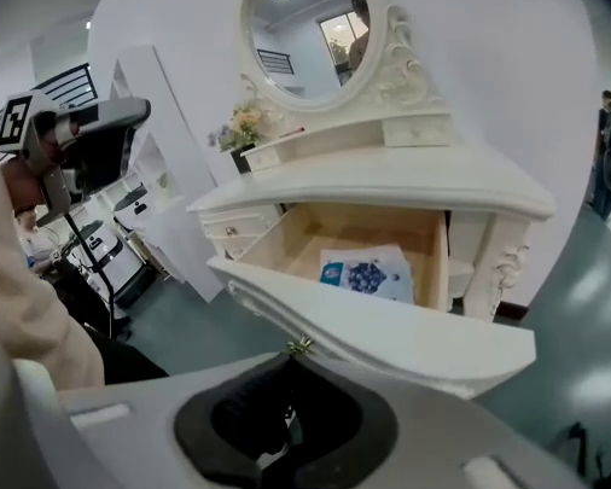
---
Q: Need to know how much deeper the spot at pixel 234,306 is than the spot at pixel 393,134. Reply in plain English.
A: It's 72.7cm farther away.
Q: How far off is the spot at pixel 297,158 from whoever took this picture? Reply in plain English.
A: I'd say 69.2cm.
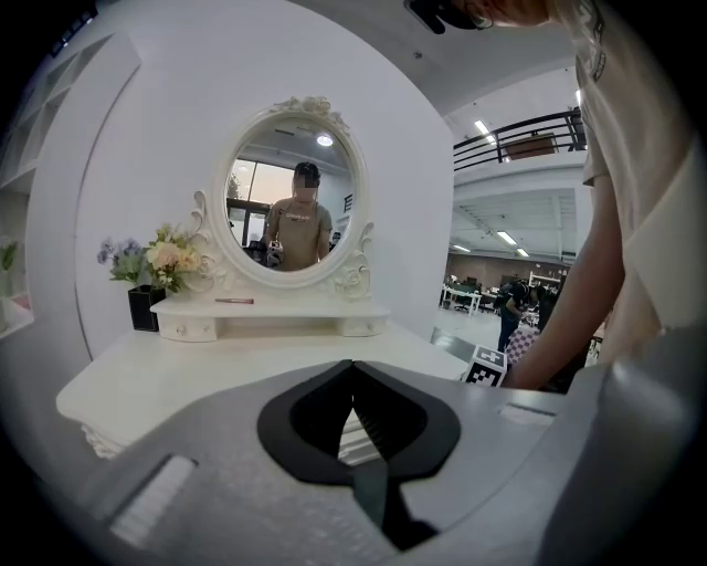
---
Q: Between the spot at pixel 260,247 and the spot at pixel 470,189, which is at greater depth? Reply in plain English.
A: The spot at pixel 470,189, I'd say.
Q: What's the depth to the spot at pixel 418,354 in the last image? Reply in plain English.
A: Estimated at 49.8cm.
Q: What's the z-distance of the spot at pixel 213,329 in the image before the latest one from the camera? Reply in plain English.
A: About 106.4cm from the camera.
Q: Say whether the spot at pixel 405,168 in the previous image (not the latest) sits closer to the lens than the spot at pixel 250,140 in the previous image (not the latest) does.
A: Yes.
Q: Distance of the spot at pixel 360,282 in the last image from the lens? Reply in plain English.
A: 67.9cm from the camera.
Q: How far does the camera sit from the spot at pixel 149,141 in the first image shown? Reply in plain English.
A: That's 101.5cm.
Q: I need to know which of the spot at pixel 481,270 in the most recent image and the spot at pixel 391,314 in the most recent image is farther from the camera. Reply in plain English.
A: I'd go with the spot at pixel 481,270 in the most recent image.
